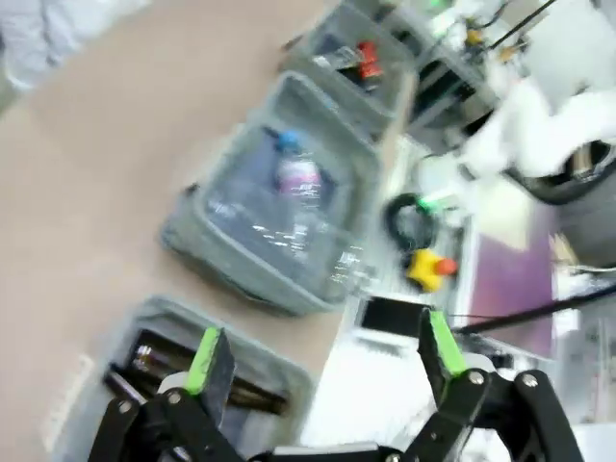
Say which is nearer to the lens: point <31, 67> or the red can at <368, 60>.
point <31, 67>
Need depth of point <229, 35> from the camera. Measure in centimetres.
57.9cm
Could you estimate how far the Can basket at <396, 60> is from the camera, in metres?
0.750m
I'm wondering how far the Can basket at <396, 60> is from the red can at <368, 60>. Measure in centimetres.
8.6cm
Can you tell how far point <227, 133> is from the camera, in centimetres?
50.9cm
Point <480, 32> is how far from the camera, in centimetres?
166.3cm
